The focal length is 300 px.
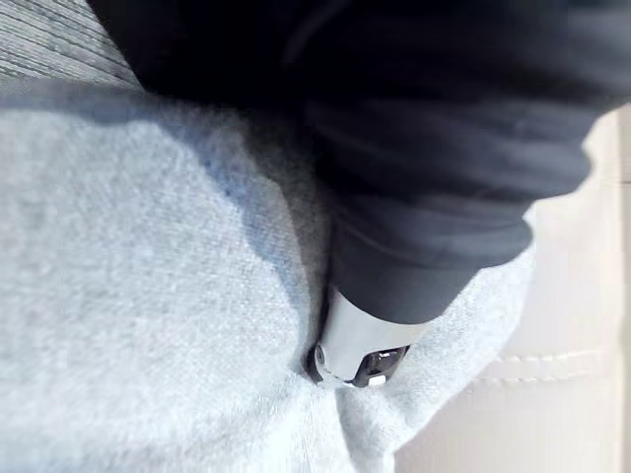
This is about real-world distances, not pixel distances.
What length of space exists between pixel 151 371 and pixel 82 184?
0.049 metres

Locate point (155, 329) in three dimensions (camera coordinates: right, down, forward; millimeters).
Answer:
(-43, 22, 77)

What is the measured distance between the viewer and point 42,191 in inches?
2.67

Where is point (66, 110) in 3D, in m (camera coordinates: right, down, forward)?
(-0.056, -0.029, 0.065)

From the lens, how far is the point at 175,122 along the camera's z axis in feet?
0.235

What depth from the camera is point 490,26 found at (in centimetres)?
4.0

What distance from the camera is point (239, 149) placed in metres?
0.072

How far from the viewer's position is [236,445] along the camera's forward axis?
0.275 feet

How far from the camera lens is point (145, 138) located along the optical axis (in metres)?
0.069

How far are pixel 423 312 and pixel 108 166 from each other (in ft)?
0.271

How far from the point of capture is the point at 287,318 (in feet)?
0.243

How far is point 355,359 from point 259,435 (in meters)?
0.039

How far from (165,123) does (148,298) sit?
0.043 m

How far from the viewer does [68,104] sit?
0.065 m

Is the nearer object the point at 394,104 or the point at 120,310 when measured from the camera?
the point at 394,104

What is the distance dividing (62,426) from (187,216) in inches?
2.36

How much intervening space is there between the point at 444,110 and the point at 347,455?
0.120 metres

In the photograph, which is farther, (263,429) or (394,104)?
(263,429)

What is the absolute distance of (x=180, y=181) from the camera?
71 mm

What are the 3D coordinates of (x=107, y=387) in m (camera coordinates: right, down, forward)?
(-0.054, 0.036, 0.075)

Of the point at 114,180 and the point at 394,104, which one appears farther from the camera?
the point at 114,180
